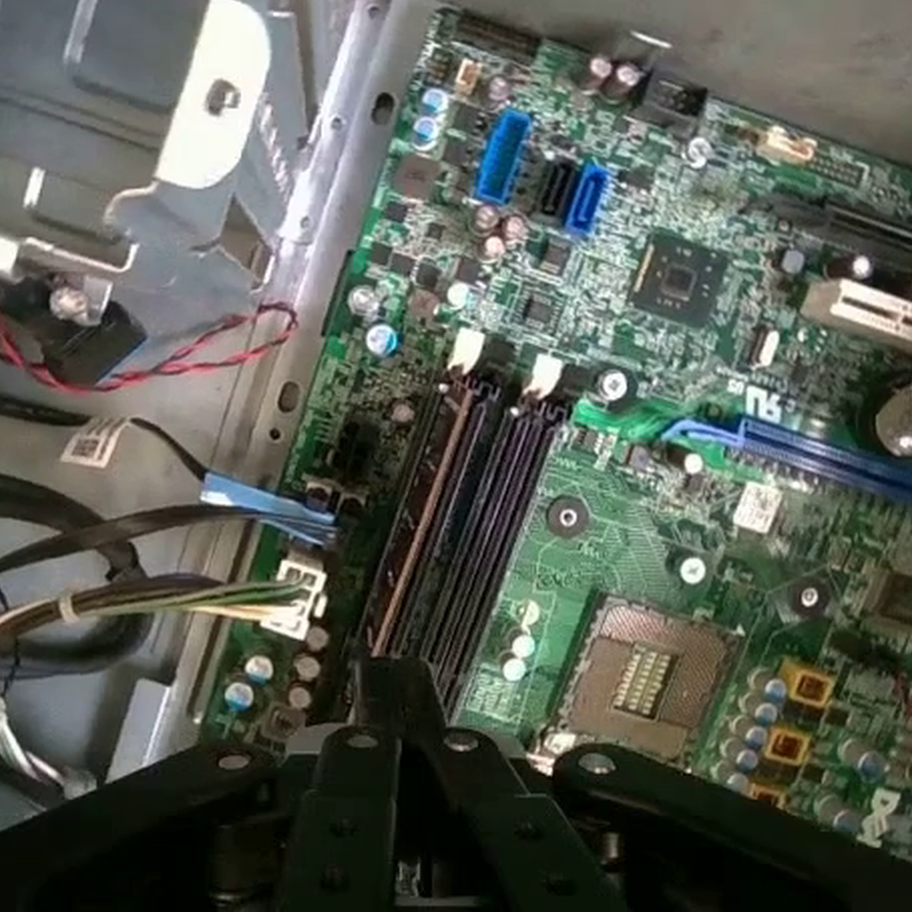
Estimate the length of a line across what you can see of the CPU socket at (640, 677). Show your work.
True size ≈ 4.1 cm
Endpoints: (581, 659), (711, 699)
Apparent size = √((711 − 581)² + (699 − 659)²) = 136 px
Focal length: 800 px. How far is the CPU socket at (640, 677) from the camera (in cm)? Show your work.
Depth = focal length × true size ÷ apparent size = 800 × 4.1 ÷ 136 = 24.1 cm
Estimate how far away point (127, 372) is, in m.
0.220
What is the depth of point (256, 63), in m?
0.073
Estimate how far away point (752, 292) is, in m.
0.218
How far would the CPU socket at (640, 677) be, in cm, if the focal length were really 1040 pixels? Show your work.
Depth = focal length × true size ÷ apparent size = 1040 × 4.1 ÷ 136 = 31.4 cm
